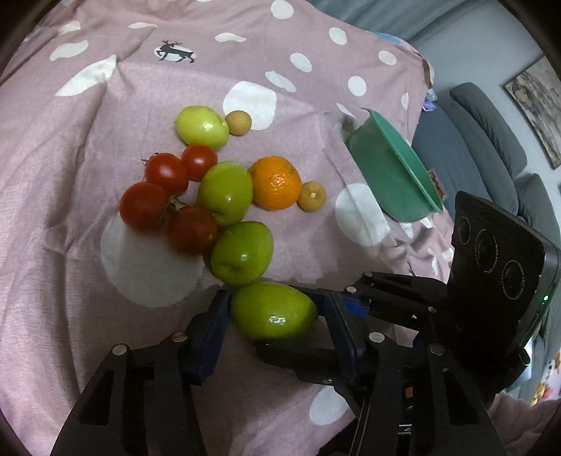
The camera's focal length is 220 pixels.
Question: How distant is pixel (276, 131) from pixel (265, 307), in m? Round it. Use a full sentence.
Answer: As the crow flies, pixel (265, 307) to pixel (276, 131) is 0.20 metres.

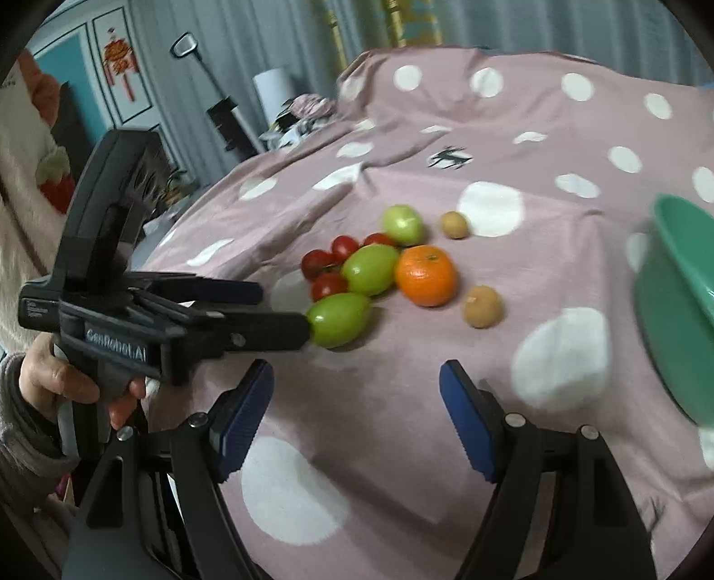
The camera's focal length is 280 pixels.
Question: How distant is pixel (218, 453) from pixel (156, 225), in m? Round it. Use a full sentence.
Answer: As the crow flies, pixel (156, 225) to pixel (218, 453) is 1.02 metres.

